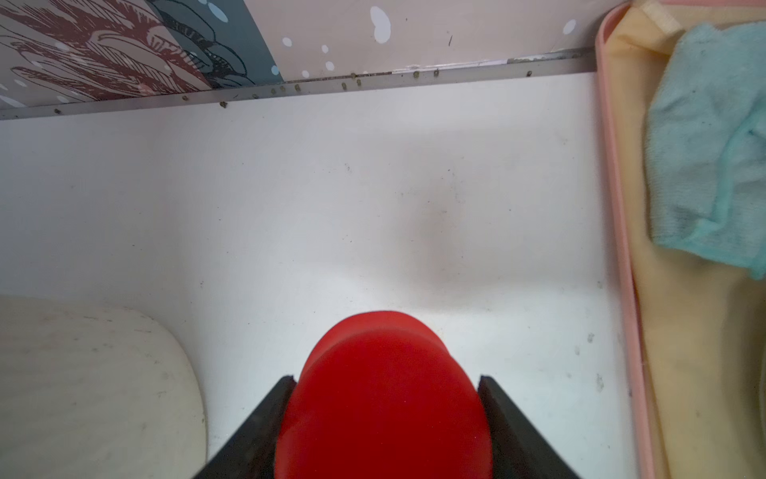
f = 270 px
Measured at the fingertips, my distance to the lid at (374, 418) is 2.0 cm.
